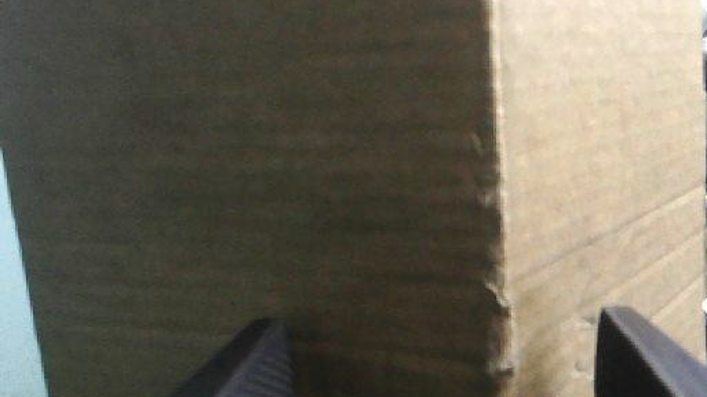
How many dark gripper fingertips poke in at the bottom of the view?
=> Two
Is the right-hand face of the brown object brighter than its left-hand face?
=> Yes, the right-hand face is clearly brighter.
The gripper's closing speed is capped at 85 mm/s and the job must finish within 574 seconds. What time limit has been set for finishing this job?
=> The job must finish within 574 seconds.
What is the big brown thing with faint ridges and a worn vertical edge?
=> It looks like a cardboard box seen up close.
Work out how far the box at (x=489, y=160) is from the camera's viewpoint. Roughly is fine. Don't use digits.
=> ten centimetres
